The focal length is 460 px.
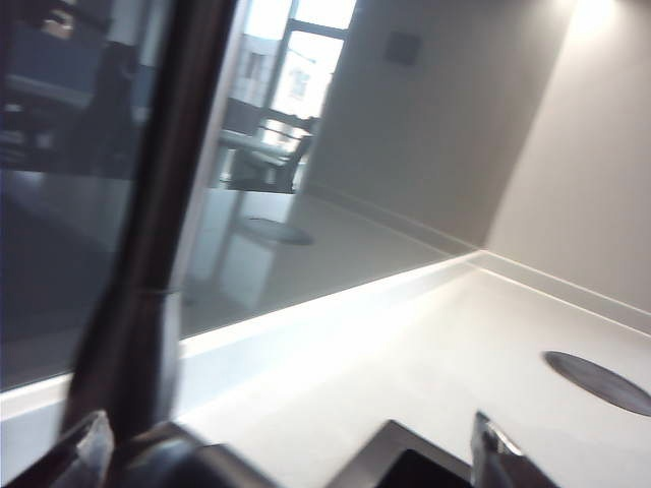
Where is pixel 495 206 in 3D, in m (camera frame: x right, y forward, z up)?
(0.399, 1.143, 0.095)

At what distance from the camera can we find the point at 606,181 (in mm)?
1069

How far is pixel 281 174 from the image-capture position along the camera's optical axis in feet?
1.19

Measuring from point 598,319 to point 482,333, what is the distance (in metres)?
0.55

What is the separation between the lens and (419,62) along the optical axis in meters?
0.51

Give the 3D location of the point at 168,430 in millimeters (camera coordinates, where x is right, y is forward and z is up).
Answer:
(-62, 175, -70)

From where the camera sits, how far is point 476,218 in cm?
100.4

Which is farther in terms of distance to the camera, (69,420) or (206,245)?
(206,245)

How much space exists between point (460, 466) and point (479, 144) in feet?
1.96

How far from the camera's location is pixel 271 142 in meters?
0.34

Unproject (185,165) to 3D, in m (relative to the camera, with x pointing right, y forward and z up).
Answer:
(-0.050, 0.154, 0.027)

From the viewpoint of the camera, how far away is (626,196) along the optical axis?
1055 mm

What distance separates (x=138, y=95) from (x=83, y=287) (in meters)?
0.10

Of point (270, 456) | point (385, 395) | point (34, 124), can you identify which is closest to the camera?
point (34, 124)

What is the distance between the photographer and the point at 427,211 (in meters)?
0.70

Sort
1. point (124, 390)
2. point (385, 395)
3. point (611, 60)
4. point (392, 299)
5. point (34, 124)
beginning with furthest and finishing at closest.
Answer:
point (611, 60)
point (392, 299)
point (385, 395)
point (34, 124)
point (124, 390)

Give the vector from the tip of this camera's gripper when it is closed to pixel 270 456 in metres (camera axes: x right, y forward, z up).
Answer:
(-0.034, 0.215, -0.104)

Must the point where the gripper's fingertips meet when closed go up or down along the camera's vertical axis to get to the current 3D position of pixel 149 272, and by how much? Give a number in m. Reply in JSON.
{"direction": "up", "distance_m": 0.028}

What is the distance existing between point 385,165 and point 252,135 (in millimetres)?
231

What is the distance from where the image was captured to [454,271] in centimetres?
98.3

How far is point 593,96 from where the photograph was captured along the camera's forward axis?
1060 millimetres

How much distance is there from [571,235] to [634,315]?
0.23 metres

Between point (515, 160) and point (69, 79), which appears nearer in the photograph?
point (69, 79)

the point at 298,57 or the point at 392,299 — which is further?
the point at 392,299

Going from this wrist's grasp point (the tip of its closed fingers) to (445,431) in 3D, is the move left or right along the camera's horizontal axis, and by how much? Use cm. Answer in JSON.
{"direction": "right", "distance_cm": 10.7}

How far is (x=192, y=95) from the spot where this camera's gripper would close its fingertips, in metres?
0.11

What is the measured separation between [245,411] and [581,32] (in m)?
1.12
